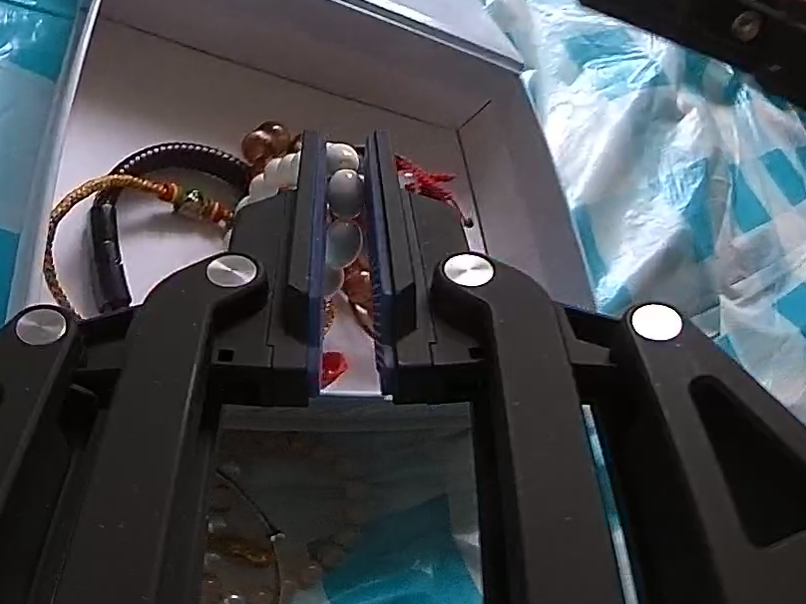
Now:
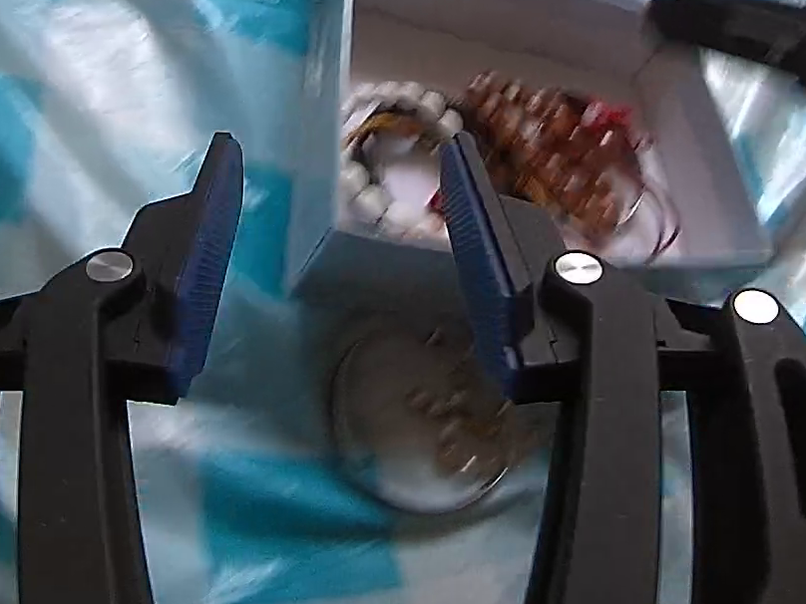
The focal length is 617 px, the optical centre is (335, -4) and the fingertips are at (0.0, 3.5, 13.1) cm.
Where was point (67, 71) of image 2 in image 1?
out of view
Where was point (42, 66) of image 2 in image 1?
out of view
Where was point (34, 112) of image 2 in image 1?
out of view
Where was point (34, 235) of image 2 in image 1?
out of view
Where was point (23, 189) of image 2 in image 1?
out of view
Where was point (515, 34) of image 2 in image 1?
[322, 70]
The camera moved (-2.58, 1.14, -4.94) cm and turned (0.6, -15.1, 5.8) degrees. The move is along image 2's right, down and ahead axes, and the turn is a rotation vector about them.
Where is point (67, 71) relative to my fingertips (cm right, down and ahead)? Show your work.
Same point in image 1: out of view, so can't triangulate
Estimated depth ~ 18.6 cm
Right of the camera ~ -8.7 cm
Down from the camera ~ 2.5 cm
From the fingertips = (right, down, depth) - fingertips = (-8.7, 2.5, 18.6) - (0.0, 3.5, 13.1) = (-8.7, -1.0, 5.5) cm
Between the fingers? no
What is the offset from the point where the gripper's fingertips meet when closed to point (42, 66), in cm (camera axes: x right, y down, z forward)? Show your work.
Same point in image 1: out of view, so can't triangulate
Estimated depth ~ 18.0 cm
Right of the camera ~ -9.4 cm
Down from the camera ~ 2.2 cm
From the fingertips = (right, down, depth) - fingertips = (-9.4, 2.2, 18.0) - (0.0, 3.5, 13.1) = (-9.4, -1.3, 4.9) cm
Between the fingers? no
